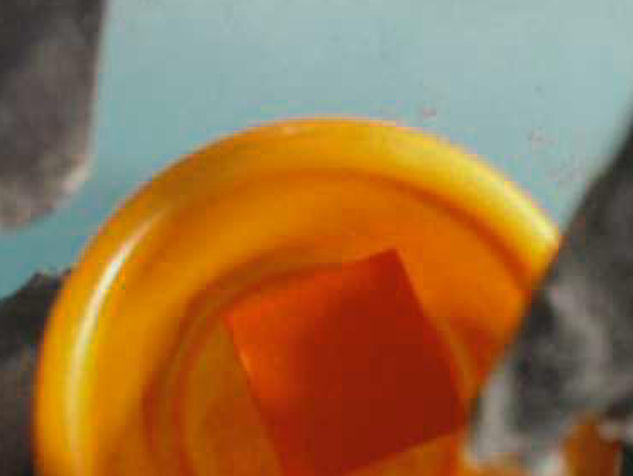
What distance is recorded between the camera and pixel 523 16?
0.260 meters

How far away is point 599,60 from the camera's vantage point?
25.7 centimetres

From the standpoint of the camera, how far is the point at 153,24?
10.11 inches

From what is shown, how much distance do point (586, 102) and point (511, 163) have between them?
0.024m

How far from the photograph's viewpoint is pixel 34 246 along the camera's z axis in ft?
0.803

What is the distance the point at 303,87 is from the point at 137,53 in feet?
0.132

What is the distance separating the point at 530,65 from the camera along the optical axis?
25.6cm

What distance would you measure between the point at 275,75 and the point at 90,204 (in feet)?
0.172

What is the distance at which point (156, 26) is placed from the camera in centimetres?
25.7

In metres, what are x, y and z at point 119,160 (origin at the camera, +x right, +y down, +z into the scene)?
(-0.046, -0.018, 0.249)

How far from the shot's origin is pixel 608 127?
25.3 cm

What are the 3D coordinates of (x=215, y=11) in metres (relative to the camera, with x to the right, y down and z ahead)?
(-0.024, -0.054, 0.258)

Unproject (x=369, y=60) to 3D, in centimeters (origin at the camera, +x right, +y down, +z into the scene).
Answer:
(1.3, -4.2, 25.6)

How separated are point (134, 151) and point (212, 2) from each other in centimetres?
4.2

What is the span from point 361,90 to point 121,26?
0.195ft

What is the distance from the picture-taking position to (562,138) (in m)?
0.252

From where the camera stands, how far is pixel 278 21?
0.846ft
